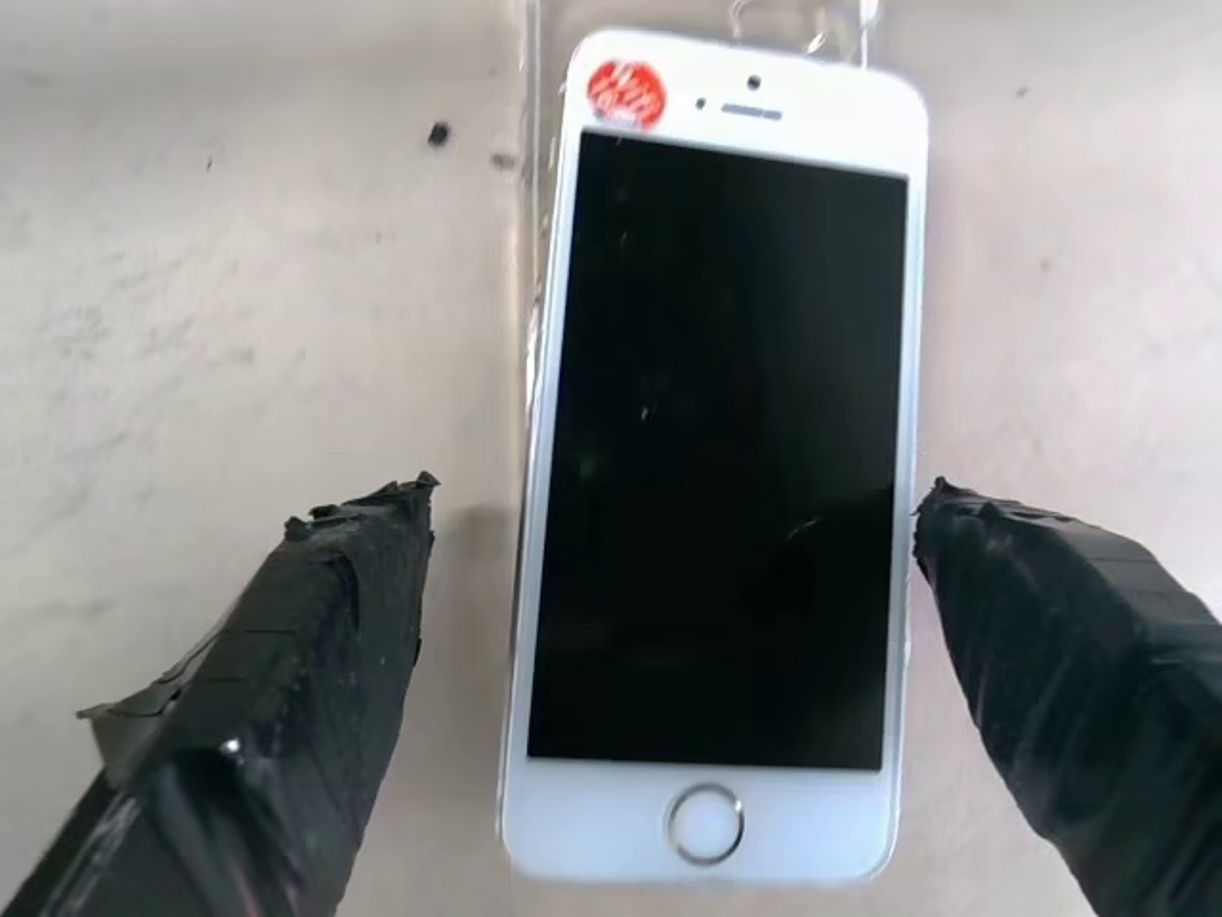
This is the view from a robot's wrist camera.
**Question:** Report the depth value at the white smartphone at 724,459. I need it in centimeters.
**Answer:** I'd say 10.5 cm.

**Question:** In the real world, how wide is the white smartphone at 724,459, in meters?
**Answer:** Around 0.055 m across.

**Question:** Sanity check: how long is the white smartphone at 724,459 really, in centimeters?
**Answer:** 11.7 cm, roughly.

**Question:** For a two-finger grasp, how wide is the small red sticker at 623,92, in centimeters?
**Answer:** Around 1.1 cm, I'd say.

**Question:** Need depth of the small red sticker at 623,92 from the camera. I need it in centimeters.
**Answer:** I'd say 10.6 cm.

